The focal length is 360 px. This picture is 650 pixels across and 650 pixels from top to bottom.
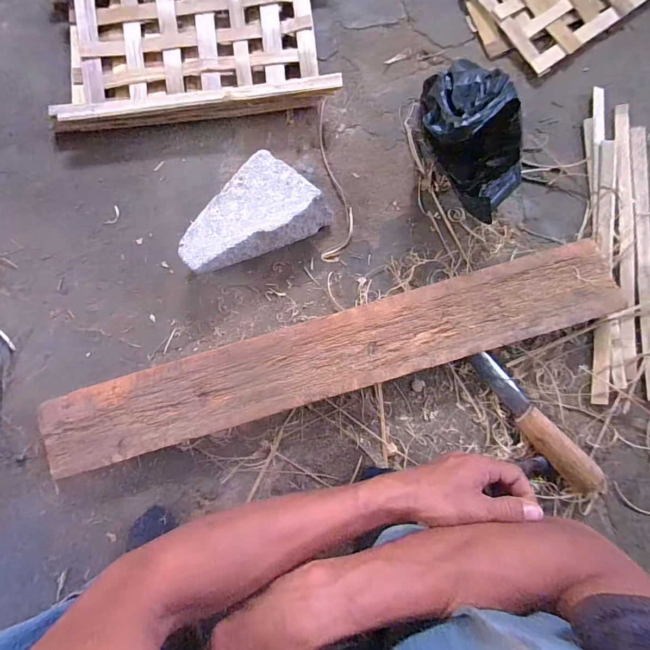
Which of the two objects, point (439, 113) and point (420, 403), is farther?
point (420, 403)

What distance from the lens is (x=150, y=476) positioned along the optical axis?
53.2 cm

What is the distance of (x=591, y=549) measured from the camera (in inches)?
11.02

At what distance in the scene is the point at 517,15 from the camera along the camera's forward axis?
55.9 cm

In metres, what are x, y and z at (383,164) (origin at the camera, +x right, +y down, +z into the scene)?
(0.094, -0.255, 0.565)

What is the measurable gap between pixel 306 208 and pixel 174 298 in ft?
0.81

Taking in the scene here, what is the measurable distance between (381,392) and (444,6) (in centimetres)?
62.2

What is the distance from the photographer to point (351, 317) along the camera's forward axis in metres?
0.51

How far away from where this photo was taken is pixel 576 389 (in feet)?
1.78

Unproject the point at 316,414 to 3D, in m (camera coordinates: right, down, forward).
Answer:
(-0.013, 0.134, 0.542)

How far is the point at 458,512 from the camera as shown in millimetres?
313

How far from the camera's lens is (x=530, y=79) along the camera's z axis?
1.837 ft

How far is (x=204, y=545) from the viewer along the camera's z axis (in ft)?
0.93

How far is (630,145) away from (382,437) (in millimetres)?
594

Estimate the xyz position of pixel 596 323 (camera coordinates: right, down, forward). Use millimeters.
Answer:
(404, -3, 537)

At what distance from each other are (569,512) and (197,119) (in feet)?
2.64

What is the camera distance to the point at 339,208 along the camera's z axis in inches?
21.79

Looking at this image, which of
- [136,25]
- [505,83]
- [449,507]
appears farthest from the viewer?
[136,25]

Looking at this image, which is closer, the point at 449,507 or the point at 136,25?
the point at 449,507

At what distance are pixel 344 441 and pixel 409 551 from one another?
24.8 centimetres

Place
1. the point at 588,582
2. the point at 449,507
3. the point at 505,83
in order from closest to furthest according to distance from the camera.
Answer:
1. the point at 588,582
2. the point at 449,507
3. the point at 505,83

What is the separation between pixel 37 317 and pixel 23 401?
0.419 feet
